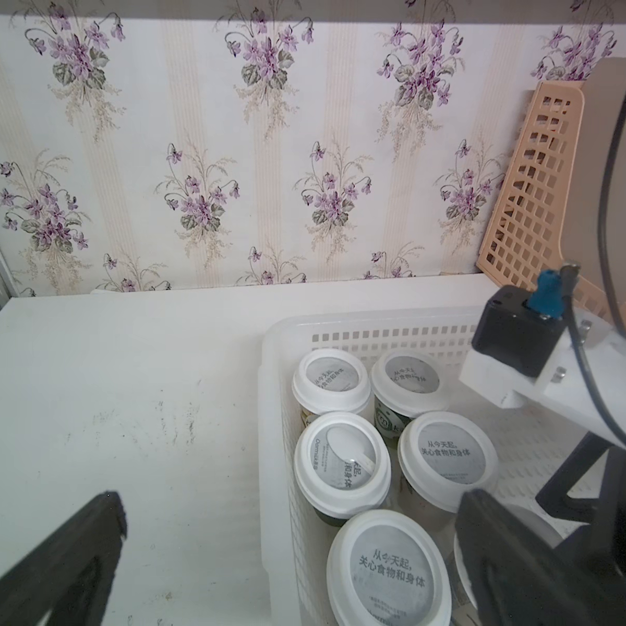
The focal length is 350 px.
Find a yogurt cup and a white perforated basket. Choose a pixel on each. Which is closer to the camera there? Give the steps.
Yogurt cup: pixel (387, 577), depth ≈ 20.7 cm
White perforated basket: pixel (380, 331), depth ≈ 35.7 cm
Comparison: 20.7 < 35.7
Closer: yogurt cup
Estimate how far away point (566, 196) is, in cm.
47.1
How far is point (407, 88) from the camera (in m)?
0.50
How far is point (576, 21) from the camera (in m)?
0.48
